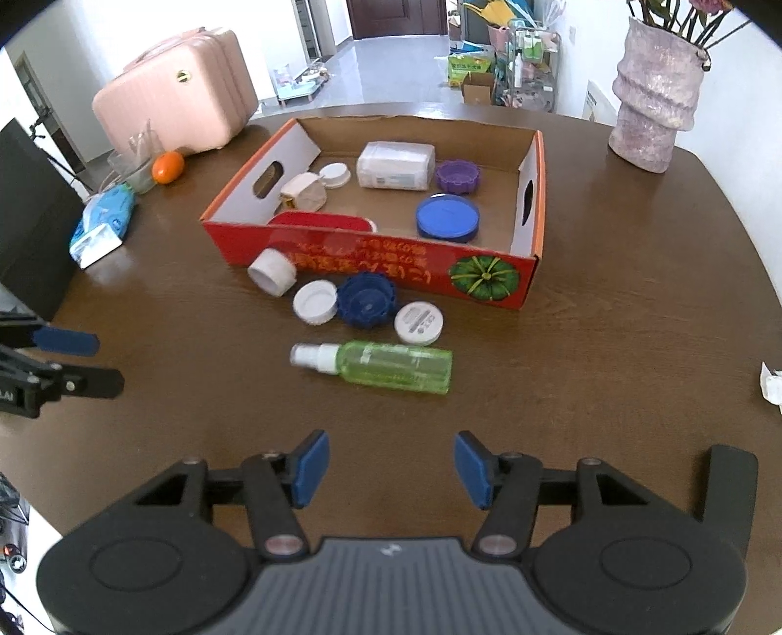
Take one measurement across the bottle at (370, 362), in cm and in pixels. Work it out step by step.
Real size ~ 3.4 cm
Edges: (368, 385), (373, 342)
Apparent size = sqrt((373 - 368)**2 + (385 - 342)**2) = 43 px
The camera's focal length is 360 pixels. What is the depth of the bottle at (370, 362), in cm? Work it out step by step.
Distance from the camera = focal length * real size / apparent size = 360 * 3.4 / 43 = 28.5 cm
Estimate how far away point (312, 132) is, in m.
0.435
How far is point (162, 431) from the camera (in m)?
0.294
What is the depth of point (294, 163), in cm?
42.6
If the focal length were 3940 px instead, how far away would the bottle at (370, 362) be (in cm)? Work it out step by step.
Distance from the camera = focal length * real size / apparent size = 3940 * 3.4 / 43 = 311.5 cm
